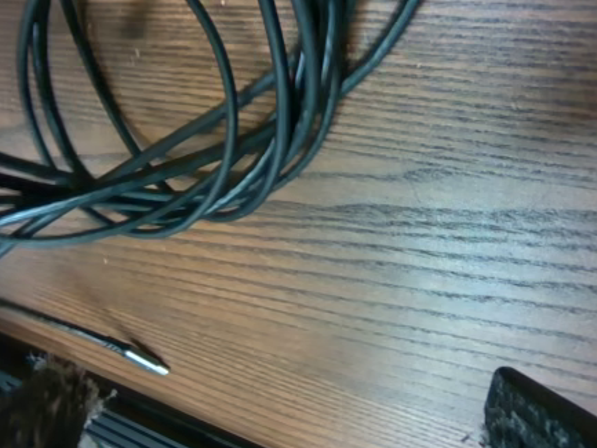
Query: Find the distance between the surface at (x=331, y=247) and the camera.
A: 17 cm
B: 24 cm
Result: A
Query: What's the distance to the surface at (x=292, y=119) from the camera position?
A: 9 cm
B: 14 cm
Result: B
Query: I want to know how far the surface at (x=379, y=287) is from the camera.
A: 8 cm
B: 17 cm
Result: B
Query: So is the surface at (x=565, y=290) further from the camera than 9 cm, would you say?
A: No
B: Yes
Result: B
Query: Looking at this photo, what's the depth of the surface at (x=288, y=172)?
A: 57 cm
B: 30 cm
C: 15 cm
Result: C
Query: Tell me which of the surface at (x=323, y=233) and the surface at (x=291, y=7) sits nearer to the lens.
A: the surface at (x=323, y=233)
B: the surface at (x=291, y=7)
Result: B
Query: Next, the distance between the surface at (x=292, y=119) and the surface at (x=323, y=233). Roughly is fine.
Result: 5 cm
